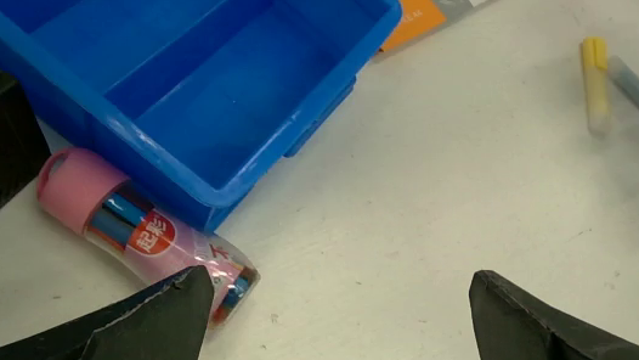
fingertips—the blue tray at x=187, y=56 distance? about 9.1 in
